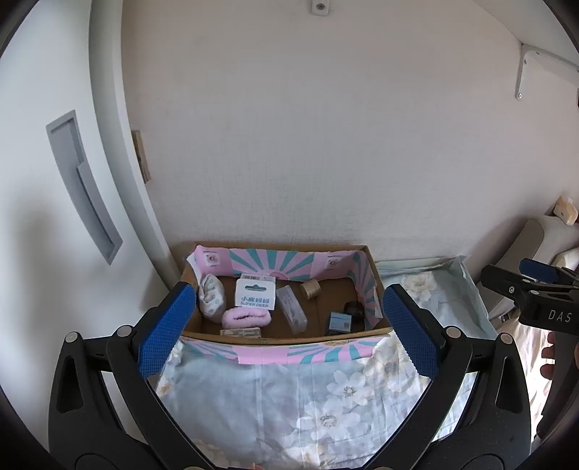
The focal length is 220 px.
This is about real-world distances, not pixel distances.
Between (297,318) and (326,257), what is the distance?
13.5 centimetres

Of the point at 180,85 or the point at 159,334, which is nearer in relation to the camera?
the point at 159,334

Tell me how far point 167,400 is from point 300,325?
29.5 cm

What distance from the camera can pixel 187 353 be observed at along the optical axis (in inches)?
13.22

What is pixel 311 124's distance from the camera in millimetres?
306

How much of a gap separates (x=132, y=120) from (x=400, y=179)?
1.581ft

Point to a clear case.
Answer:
(292, 309)

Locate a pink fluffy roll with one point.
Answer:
[246,318]

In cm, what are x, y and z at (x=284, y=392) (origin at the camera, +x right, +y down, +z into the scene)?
(-0.8, 27.7, 30.5)

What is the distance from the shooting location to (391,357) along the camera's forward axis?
352mm

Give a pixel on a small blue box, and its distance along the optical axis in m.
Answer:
[340, 323], 0.391 m

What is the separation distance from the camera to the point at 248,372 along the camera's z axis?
327 millimetres

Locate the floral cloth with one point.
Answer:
[297,405]

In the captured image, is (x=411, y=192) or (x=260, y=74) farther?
(x=411, y=192)

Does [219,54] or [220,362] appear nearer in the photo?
[219,54]

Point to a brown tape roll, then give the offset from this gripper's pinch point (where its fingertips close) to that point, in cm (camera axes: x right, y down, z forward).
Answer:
(311,289), offset (4.7, 9.1, 31.5)

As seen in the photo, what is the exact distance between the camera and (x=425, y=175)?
35.4 centimetres

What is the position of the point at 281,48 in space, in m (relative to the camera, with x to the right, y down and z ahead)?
(-0.011, -0.245, 0.232)

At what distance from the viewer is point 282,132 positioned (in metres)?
0.314

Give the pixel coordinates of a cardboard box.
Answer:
[290,334]

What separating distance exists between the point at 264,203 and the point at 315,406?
0.371 m

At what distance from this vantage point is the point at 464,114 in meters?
0.267

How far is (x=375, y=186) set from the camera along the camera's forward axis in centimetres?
37.3
